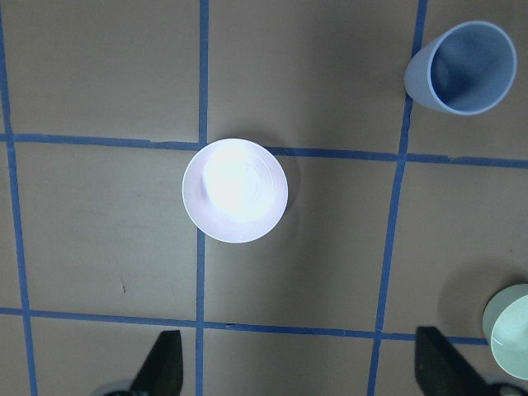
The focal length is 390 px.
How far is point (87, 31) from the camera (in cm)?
43.2
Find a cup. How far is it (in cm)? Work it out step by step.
Location: (505, 318)
Edge pixels: (505, 289), (505, 370)
Size in the image = 370 − 289 = 81 px
Real size ≈ 10.1 cm
Distance = focal length × real size / size in the image = 390 × 10.1 / 81 = 48.6 cm
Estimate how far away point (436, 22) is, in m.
0.418
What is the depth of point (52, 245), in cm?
50.7
